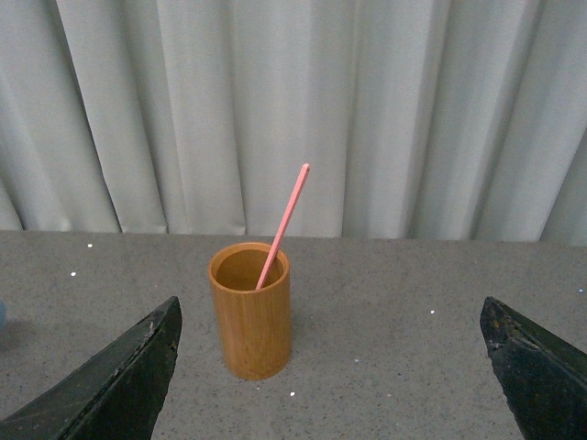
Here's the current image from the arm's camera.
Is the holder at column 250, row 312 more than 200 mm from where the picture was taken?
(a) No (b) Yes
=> b
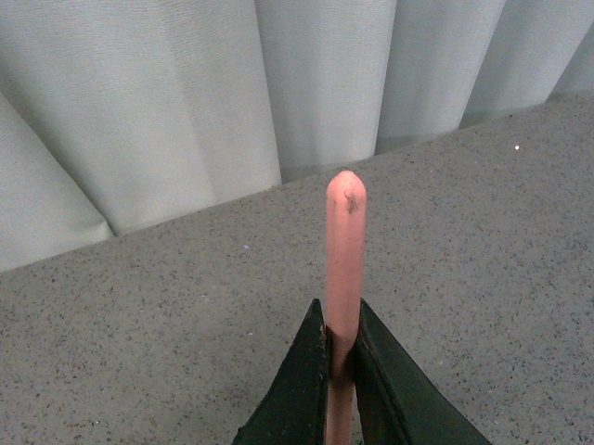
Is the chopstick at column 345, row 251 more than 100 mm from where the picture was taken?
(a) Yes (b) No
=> b
